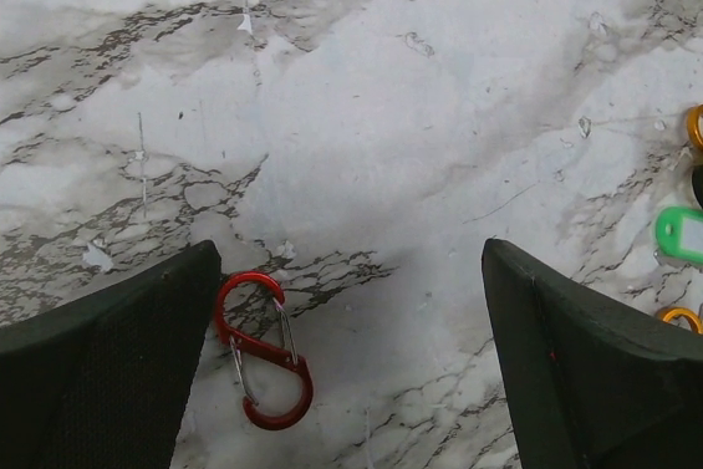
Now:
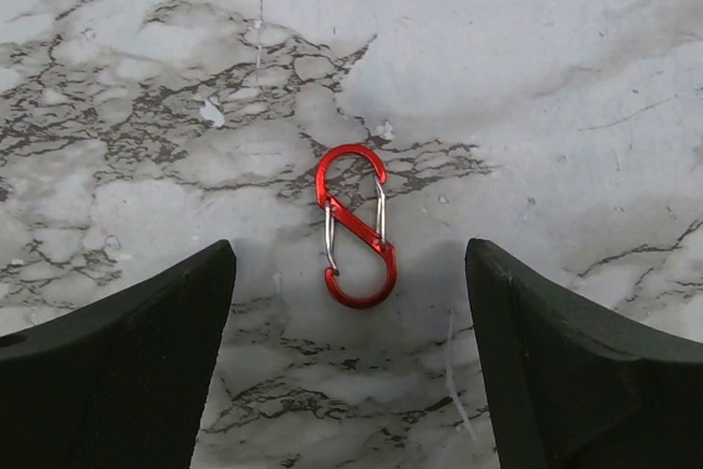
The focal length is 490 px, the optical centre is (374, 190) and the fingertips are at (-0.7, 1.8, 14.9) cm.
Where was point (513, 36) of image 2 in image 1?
[398, 142]
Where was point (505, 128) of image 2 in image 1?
[399, 231]
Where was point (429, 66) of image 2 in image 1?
[323, 180]
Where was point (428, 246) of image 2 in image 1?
[339, 355]
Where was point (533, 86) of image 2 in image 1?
[420, 187]
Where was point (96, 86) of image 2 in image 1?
out of view
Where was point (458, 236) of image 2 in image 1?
[367, 340]
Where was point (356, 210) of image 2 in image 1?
[265, 333]
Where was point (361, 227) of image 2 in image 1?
[270, 349]
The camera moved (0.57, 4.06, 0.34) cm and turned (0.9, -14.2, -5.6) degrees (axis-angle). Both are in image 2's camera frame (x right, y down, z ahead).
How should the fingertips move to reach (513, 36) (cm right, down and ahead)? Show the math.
In image 1: (398, 142)
Lens distortion: small
Corrected for the turn = (398, 142) rotated by (-0.9, 14.2, 5.6) degrees = (528, 157)
Parallax in y = 157 - 36 = 121 px
Pixels from centre = 157 - 190 = -33 px
Depth = (focal length · move down - pixels from centre · move ahead) / parallax = (490 · 4.06 - (-33) · 0.34) / 121 = (1989.4 - (-11.22)) / 121 = 2000.62 / 121 = 16.5 cm
Right of the camera = (x - centre x) · depth / focal length = (513 - 374) · 16.5 / 490 = 4.7 cm
Down from the camera = (y - centre y) · depth / focal length = (36 - 190) · 16.5 / 490 = -5.2 cm
Offset = (right, down, depth) - fingertips = (4.7, -5.2, 16.5) - (-0.7, 1.8, 14.9) = (5.4, -7.0, 1.6) cm
Between the fingers? no
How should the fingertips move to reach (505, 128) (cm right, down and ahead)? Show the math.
In image 1: (399, 231)
Lens distortion: small
Corrected for the turn = (399, 231) rotated by (-0.9, 14.2, 5.6) degrees = (520, 249)
Parallax in y = 249 - 128 = 121 px
Pixels from centre = 249 - 190 = 59 px
Depth = (focal length · move down - pixels from centre · move ahead) / parallax = (490 · 4.06 - 59 · 0.34) / 121 = (1989.4 - 20.06) / 121 = 1969.34 / 121 = 16.3 cm
Right of the camera = (x - centre x) · depth / focal length = (505 - 374) · 16.3 / 490 = 4.4 cm
Down from the camera = (y - centre y) · depth / focal length = (128 - 190) · 16.3 / 490 = -2.1 cm
Offset = (right, down, depth) - fingertips = (4.4, -2.1, 16.3) - (-0.7, 1.8, 14.9) = (5.1, -3.9, 1.4) cm
Between the fingers? no
